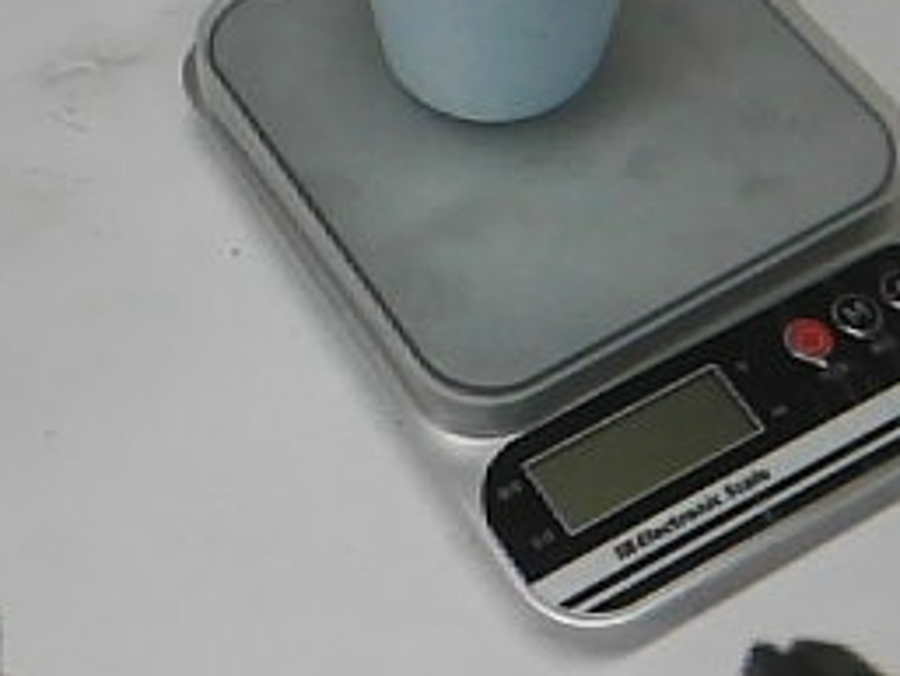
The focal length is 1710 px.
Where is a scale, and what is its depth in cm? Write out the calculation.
Pixel: (677, 323)
Opposite edges: (378, 368), (850, 59)
Span in pixels = sqrt((850 - 378)^2 + (368 - 59)^2) = 564 px
Physical span ≈ 14.5 cm
Depth = focal length * physical span / span in pixels = 1710 * 14.5 / 564 = 44.0 cm
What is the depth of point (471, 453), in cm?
39.8
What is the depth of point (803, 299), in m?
0.41
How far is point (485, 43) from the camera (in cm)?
39.2
